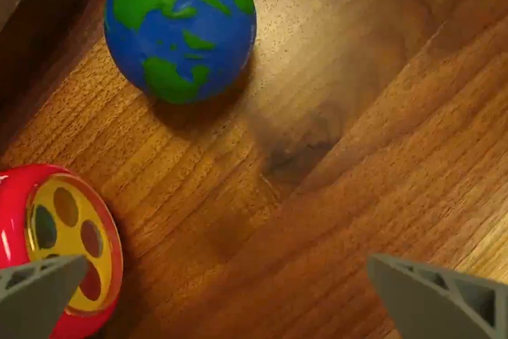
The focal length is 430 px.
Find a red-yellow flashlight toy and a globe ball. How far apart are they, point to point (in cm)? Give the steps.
Red-yellow flashlight toy: pixel (10, 244), depth ≈ 14.3 cm
Globe ball: pixel (181, 24), depth ≈ 15.2 cm
Offset across the image ≈ 9.7 cm
Depth offset = 15.2 - 14.3 = 0.9 cm
Straight-line distance = √(offset across the image² + depth offset²) = √(9.7² + 0.9²) = 9.7 cm
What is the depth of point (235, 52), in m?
0.17
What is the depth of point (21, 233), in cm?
14.6
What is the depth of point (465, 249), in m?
0.20
